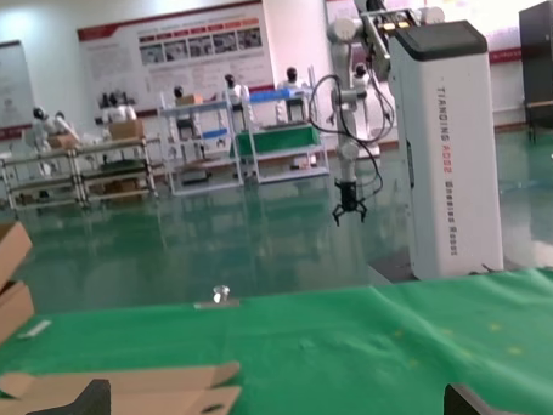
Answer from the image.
Q1. Camera-to-spot at pixel [48, 229] range (feet)?
A1. 17.1 ft.

Q2. Camera-to-spot at pixel [102, 189] range (feet)?
A2. 20.6 ft.

Q3. Camera-to-spot at pixel [267, 335] range (feet)?
A3. 2.1 ft.

Q4. Camera-to-spot at pixel [492, 221] range (feet)?
A4. 5.3 ft.

Q5. Camera-to-spot at pixel [263, 57] range (feet)?
A5. 22.0 ft.

Q6. Camera-to-spot at pixel [501, 169] range (feet)?
A6. 15.2 ft.

